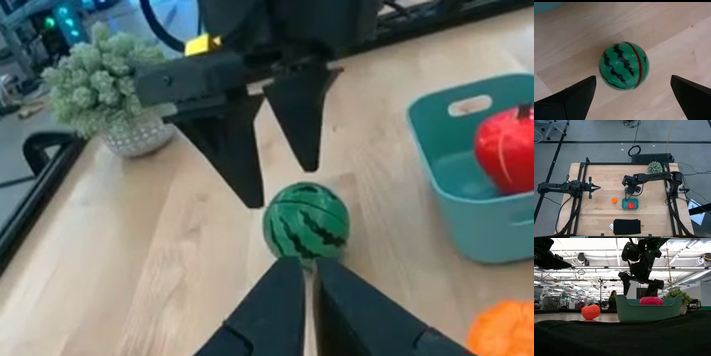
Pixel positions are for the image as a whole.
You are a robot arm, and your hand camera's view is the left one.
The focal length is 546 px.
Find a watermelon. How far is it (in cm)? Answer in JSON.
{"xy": [306, 220], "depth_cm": 35.8}
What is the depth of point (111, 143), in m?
0.621
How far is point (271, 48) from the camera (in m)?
0.329
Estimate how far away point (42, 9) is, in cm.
486.2
